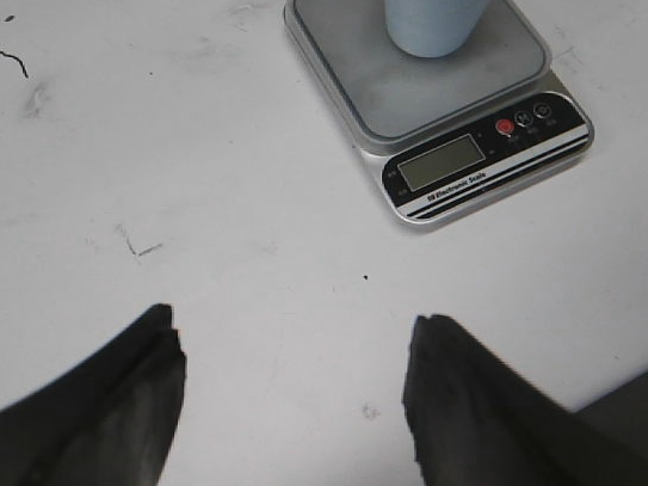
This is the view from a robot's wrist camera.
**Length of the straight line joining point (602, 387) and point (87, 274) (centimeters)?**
around 32.2 centimeters

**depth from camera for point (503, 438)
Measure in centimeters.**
around 8.4 centimeters

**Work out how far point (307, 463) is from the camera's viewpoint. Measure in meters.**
around 0.338 meters

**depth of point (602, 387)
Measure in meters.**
around 0.352 meters

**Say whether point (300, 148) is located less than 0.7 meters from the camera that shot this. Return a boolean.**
true

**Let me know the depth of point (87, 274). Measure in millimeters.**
around 378 millimeters

